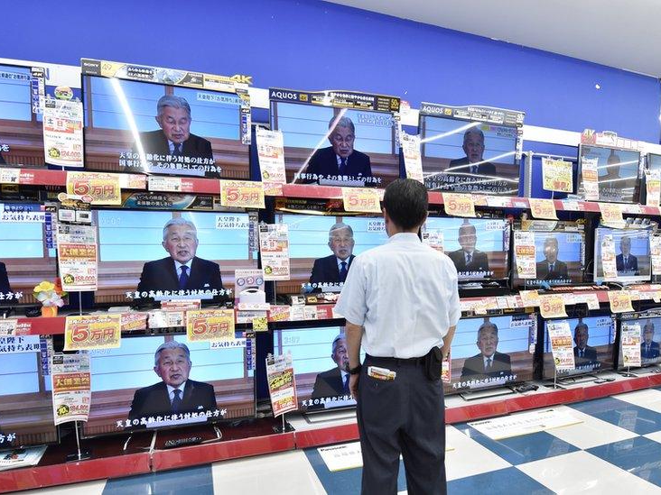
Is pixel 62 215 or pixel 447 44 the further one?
pixel 447 44

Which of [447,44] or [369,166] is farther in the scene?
[447,44]

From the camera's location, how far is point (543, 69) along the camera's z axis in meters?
3.25

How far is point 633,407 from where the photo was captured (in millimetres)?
2620

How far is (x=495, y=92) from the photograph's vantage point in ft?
9.94

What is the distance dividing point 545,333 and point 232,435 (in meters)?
2.18

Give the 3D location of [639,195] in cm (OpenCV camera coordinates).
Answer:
(238, -41, 298)

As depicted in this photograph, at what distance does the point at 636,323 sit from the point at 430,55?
2.59 metres

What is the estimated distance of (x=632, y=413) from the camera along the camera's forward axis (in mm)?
2520

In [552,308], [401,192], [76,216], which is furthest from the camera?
[552,308]

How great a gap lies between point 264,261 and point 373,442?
0.95 meters

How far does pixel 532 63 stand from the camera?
3199mm

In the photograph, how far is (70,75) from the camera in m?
1.79

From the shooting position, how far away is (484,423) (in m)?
2.27

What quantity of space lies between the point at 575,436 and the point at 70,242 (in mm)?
2858

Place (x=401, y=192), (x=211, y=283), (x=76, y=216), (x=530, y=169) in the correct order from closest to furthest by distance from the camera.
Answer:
(x=401, y=192) → (x=76, y=216) → (x=211, y=283) → (x=530, y=169)

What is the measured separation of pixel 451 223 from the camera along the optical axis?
2.30m

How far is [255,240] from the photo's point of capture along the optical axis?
1829 millimetres

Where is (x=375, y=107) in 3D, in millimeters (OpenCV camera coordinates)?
(248, -818, 2090)

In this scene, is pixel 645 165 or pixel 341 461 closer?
pixel 341 461

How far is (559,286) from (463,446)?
1.37m

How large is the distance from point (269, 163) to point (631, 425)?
2.71 m

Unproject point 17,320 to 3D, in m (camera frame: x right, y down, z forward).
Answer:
(-1.29, 0.30, 1.34)
